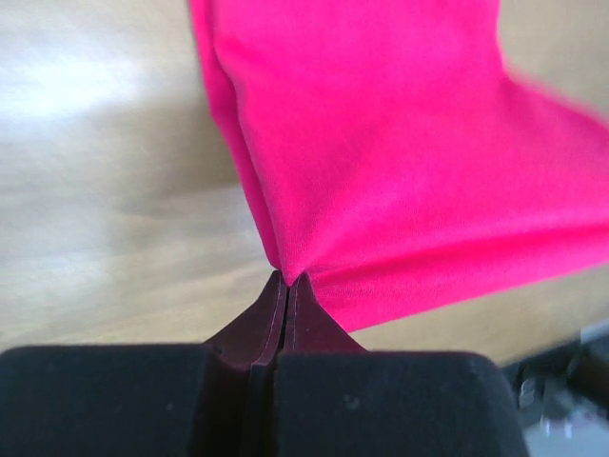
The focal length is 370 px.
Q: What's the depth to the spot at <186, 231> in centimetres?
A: 25.8 cm
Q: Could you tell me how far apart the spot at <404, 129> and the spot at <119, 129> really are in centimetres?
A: 18.1 cm
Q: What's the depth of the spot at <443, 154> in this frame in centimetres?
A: 25.0 cm
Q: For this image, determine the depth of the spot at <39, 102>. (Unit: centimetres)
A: 20.6 cm
